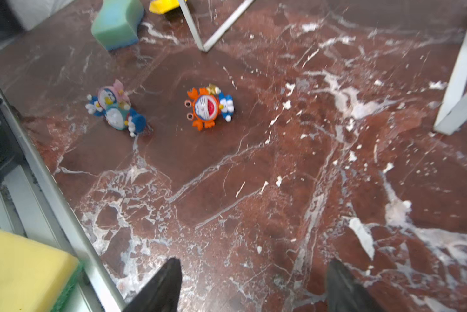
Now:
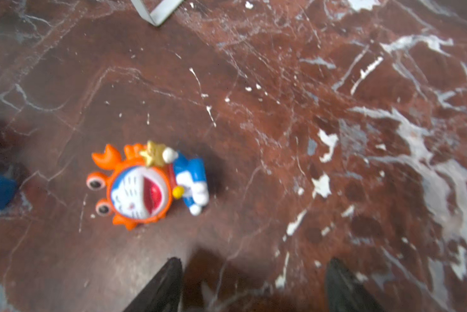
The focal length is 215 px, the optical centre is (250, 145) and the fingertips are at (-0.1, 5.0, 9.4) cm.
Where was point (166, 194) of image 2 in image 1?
[216, 107]
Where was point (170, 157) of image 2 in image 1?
[217, 91]
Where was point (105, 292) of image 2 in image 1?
[189, 155]
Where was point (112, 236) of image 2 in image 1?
[191, 135]
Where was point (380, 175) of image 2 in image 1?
[315, 97]
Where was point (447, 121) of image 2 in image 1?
[349, 72]
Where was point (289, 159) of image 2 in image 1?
[271, 97]
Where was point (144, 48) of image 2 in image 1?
[200, 62]
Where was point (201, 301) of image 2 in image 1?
[232, 152]
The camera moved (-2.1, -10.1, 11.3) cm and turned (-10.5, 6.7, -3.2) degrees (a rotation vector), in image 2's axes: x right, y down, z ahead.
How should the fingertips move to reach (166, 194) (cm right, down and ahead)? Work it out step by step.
Same point in image 1: (216, 107)
Lens distortion: small
Without the rotation = (216, 107) rotated by (10.5, -6.7, 3.2) degrees = (191, 60)
Disparity in y = 60 - 194 = -134 px
Pixels from centre = 60 - 145 = -85 px
Depth = (focal length * move down - pixels from centre * move ahead) / disparity = (215 * (-10.1) - (-85) * 11.3) / (-134) = (-2171.5 - (-960.5)) / (-134) = -1211 / (-134) = 9.0 cm
Right of the camera ~ -3.5 cm
Down from the camera ~ 1.9 cm
From the fingertips = (right, down, depth) - fingertips = (-3.5, 1.9, 9.0) - (-0.1, 5.0, 9.4) = (-3.4, -3.1, -0.4) cm
Between the fingers? no
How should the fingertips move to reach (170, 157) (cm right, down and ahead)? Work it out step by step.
Same point in image 1: (217, 91)
Lens distortion: small
Without the rotation = (217, 91) rotated by (10.5, -6.7, 3.2) degrees = (192, 42)
Disparity in y = 42 - 157 = -115 px
Pixels from centre = 42 - 145 = -103 px
Depth = (focal length * move down - pixels from centre * move ahead) / disparity = (215 * (-10.1) - (-103) * 11.3) / (-115) = (-2171.5 - (-1163.9)) / (-115) = -1007.6 / (-115) = 8.8 cm
Right of the camera = (x - centre x) * depth / focal length = (170 - 250) * 8.8 / 215 = -3.3 cm
Down from the camera = (y - centre y) * depth / focal length = (157 - 145) * 8.8 / 215 = 0.5 cm
From the fingertips = (right, down, depth) - fingertips = (-3.3, 0.5, 8.8) - (-0.1, 5.0, 9.4) = (-3.2, -4.5, -0.6) cm
Between the fingers? no
